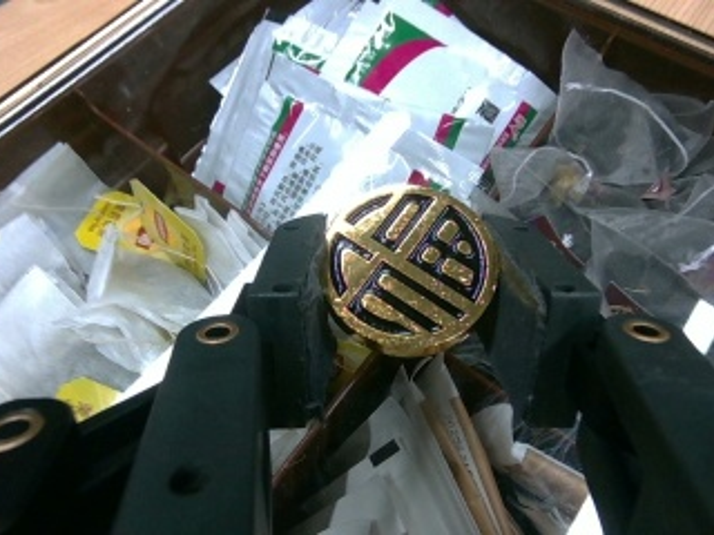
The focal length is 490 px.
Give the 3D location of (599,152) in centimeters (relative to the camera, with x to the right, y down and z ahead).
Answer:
(7.2, -3.4, 14.1)

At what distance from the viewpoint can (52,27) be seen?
255 mm

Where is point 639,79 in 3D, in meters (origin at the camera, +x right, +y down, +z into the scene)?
(0.094, -0.063, 0.158)

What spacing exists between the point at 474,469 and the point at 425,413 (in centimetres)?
1.6

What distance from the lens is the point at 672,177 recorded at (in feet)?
0.46

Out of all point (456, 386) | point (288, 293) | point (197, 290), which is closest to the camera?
point (288, 293)

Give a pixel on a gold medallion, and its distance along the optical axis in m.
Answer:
(409, 273), 0.092 m

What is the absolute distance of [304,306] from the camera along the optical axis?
0.08 m

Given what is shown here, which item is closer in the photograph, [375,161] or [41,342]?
[41,342]

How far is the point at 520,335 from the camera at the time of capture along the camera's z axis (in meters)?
0.08

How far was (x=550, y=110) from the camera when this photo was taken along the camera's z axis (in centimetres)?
17.0

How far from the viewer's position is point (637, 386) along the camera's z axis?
0.06 meters

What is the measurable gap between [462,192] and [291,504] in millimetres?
94

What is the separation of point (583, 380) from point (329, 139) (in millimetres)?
111

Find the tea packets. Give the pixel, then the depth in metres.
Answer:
(342,123), 0.157 metres

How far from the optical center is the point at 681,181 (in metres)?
0.14

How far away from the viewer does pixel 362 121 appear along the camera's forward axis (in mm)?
155

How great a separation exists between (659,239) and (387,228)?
8.5 centimetres

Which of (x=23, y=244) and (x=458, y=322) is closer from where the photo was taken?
(x=458, y=322)
